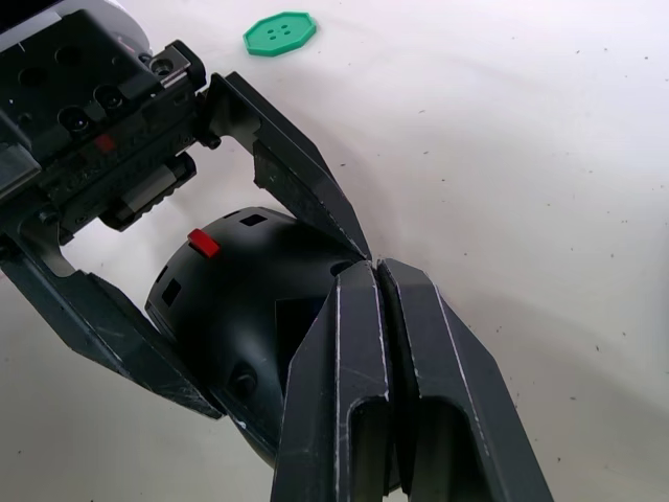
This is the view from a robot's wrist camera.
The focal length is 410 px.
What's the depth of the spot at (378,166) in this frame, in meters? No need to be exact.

0.17

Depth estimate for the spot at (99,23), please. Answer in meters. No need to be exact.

0.11

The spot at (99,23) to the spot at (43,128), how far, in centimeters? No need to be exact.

4

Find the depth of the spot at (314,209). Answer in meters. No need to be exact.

0.12

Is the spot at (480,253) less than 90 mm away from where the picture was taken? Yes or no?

No

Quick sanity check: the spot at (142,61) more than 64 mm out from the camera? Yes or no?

Yes

